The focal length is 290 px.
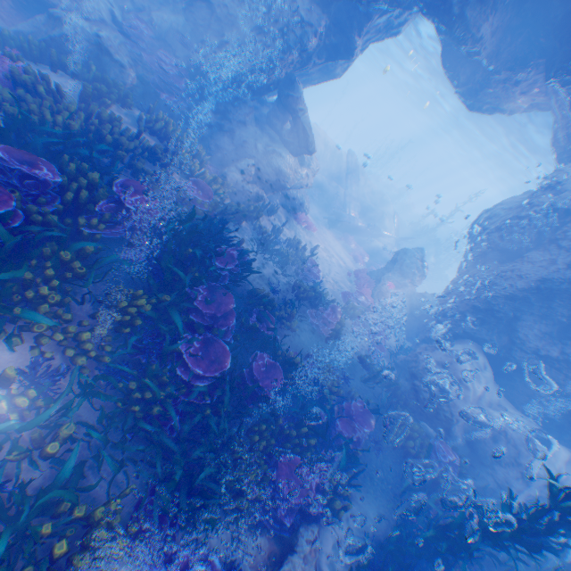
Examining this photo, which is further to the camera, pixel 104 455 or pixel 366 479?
pixel 366 479

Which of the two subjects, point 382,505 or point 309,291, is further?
point 309,291

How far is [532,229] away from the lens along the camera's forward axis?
11.1 metres

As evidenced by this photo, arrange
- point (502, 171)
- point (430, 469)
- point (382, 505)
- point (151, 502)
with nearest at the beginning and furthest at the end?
1. point (151, 502)
2. point (382, 505)
3. point (430, 469)
4. point (502, 171)

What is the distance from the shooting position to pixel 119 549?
3.94 meters

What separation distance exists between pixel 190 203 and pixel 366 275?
11818 millimetres

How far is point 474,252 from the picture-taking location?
13.0 metres

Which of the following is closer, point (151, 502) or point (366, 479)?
point (151, 502)

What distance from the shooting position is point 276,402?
7.41 meters

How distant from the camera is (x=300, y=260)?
44.5 ft

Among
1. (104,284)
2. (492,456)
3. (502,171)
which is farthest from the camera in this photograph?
(502,171)

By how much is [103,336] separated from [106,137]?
5.35 m

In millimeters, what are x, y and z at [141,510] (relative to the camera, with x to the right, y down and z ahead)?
(-2354, 3680, 4664)

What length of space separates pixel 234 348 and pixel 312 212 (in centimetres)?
1657

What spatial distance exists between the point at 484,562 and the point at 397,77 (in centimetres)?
5004

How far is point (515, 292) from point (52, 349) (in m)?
13.6

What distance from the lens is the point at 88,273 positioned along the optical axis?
17.9ft

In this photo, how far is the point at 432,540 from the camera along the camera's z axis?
6172mm

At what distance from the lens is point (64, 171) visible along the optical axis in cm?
584

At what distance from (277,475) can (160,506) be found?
7.95ft

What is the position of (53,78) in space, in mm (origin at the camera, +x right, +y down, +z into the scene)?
(-6754, -6051, 8328)

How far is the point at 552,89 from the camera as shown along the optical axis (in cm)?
1040

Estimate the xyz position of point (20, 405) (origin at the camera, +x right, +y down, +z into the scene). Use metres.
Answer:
(-3.73, 1.68, 4.01)
